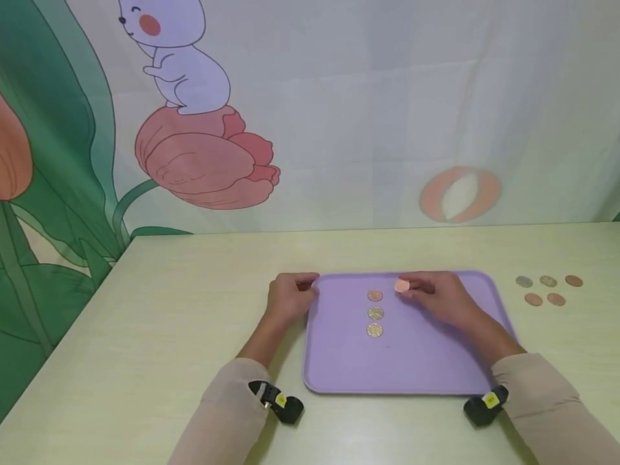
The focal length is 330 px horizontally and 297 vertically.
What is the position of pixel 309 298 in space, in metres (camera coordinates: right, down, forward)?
(0.000, 0.112, 0.514)

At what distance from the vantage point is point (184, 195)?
654 millimetres

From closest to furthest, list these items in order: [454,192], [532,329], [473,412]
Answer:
[473,412], [532,329], [454,192]

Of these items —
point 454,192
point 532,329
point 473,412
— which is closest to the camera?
point 473,412

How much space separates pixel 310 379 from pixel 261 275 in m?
0.237

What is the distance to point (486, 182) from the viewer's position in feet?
1.879

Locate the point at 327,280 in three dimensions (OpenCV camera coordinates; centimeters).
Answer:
(3.2, 9.4, 58.3)

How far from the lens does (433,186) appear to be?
0.588 metres

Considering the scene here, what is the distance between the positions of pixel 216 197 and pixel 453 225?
46.6 centimetres

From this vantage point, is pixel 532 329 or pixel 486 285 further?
pixel 486 285

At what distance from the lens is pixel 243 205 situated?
0.661m

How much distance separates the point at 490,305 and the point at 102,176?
2.356 feet

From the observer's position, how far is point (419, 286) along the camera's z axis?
51.1cm

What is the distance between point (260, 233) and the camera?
0.690 m

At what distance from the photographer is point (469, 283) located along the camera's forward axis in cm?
53.7

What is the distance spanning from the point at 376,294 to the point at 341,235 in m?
0.144

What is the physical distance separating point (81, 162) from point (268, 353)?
0.495 m

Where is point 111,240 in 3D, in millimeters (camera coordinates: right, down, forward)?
(-411, 18, 721)

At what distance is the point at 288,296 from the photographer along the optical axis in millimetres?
490

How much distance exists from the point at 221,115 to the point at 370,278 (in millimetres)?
379

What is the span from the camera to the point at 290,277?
524 mm

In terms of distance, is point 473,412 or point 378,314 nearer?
point 473,412
